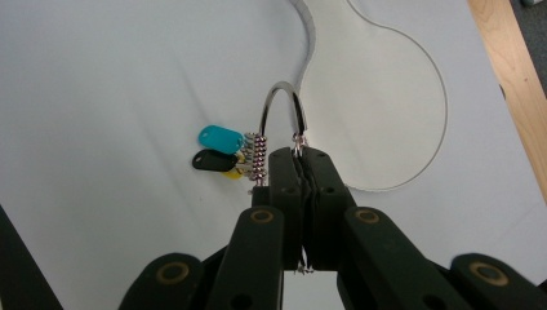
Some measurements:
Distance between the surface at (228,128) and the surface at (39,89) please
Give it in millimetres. Around 159 mm.
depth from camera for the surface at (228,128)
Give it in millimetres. About 265 mm from the camera.
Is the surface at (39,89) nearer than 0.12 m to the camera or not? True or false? False.
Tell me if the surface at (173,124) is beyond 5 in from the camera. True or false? True.
